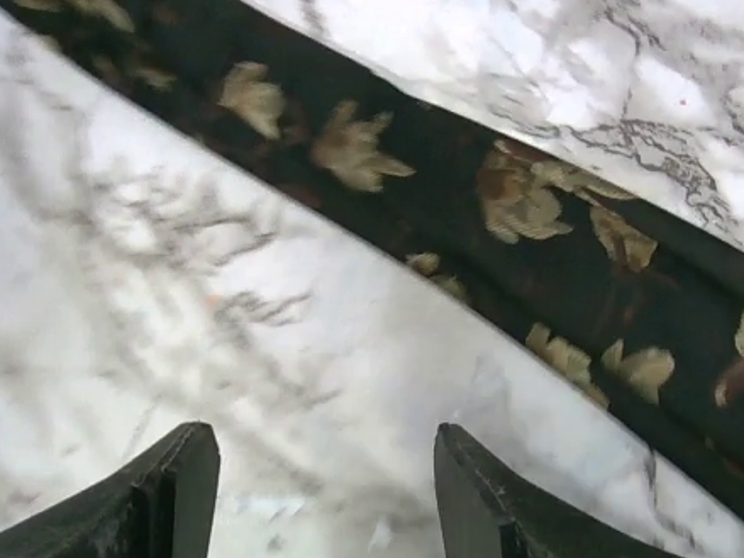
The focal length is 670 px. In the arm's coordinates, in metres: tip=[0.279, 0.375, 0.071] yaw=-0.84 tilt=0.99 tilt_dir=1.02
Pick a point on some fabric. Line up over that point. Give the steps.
Fabric: at (724, 362)
Where the gripper would land: (403, 428)
Gap right in the picture ≈ 0.083 m
Gap up in the picture ≈ 0.017 m
Picture right, in the arm's axes = (cos(yaw), sin(yaw)) = (cos(-0.84), sin(-0.84)) = (0.667, -0.745)
Picture up, in the arm's axes = (-sin(yaw), cos(yaw)) = (0.745, 0.667)
Move = gap right × picture right + gap up × picture up = 0.083 × (0.667, -0.745) + 0.017 × (0.745, 0.667) = (0.068, -0.050) m
Goal = tip + move = (0.279, 0.375) + (0.068, -0.050) = (0.347, 0.325) m
Distance to move = √(0.068² + (-0.050)²) = 0.084 m
Already lined up (within 0.02 m)? 0.084 ≥ 0.02, so no
